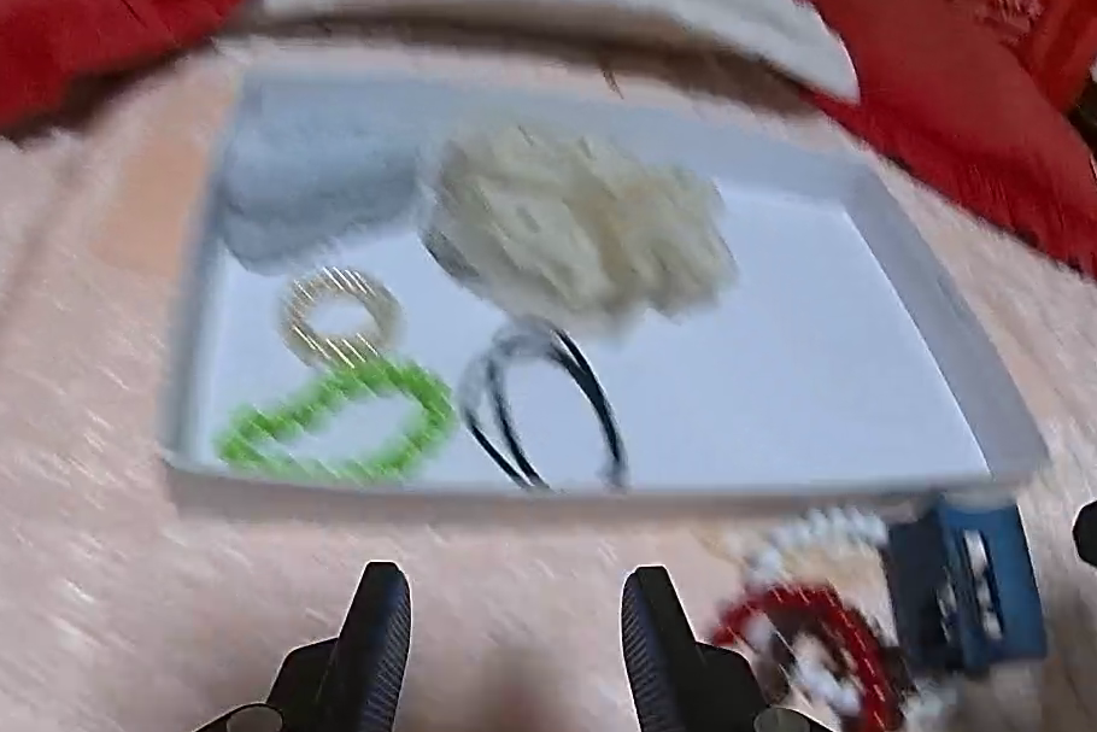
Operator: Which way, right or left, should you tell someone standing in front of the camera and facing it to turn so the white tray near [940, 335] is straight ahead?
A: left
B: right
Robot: A
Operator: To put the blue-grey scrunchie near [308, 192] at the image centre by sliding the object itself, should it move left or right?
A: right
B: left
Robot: A
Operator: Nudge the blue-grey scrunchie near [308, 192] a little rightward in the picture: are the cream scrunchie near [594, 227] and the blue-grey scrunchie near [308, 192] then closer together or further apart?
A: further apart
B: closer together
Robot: B
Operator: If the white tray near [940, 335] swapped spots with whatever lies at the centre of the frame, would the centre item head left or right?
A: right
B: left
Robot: A
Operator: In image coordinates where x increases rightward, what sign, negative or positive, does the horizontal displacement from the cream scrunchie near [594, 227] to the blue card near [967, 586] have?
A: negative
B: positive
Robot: B
